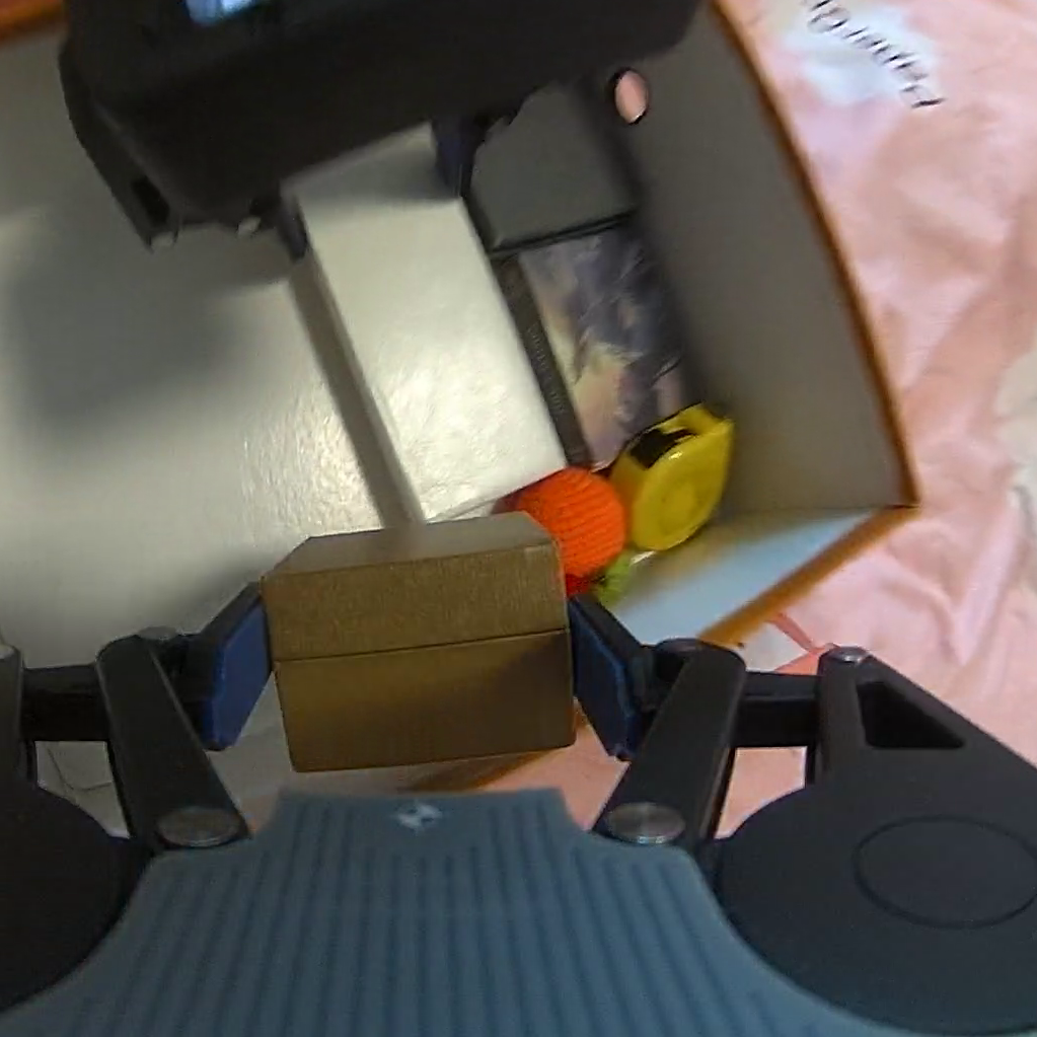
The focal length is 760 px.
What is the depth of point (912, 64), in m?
0.335
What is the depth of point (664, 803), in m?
0.058
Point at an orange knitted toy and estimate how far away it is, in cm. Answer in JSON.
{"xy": [574, 504], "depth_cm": 25.6}
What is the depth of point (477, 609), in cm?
11.5
